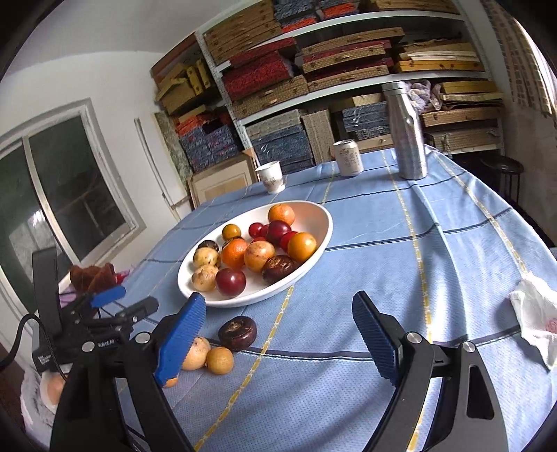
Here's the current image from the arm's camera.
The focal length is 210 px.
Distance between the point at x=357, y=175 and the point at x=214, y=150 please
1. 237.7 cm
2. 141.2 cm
2
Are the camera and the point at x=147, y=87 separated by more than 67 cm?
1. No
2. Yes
2
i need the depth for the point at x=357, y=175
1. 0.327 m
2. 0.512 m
2
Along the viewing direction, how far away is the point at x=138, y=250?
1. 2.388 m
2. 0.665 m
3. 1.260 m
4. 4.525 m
3
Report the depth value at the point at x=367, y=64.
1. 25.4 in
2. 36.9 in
2
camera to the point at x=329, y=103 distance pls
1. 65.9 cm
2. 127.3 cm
2
